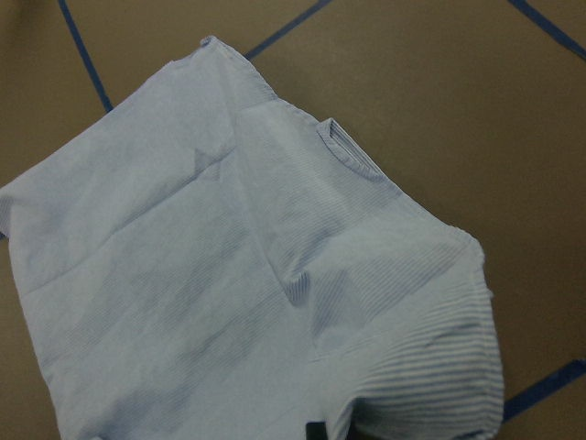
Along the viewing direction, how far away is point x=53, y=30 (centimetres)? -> About 57.6 centimetres from the camera.
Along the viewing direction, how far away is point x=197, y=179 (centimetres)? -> Around 41.6 centimetres.
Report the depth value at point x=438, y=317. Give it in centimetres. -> Roughly 19.3 centimetres.
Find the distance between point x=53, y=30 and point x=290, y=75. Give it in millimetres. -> Around 374 millimetres.
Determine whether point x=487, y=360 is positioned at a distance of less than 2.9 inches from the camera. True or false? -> False.
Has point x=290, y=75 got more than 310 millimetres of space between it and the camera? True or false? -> True.
